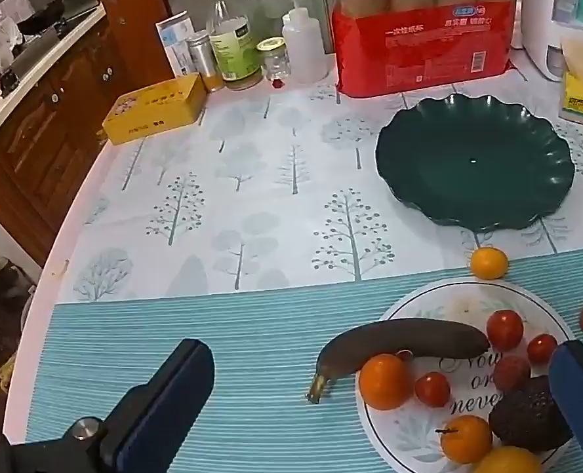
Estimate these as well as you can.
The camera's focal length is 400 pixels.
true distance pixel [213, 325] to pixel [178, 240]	136 millimeters
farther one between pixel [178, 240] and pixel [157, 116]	pixel [157, 116]
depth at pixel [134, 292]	453 millimeters
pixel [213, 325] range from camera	399 millimeters
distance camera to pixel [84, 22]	1572 millimeters
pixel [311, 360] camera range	351 millimeters
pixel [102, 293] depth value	466 millimeters
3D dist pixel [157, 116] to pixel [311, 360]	498 millimeters
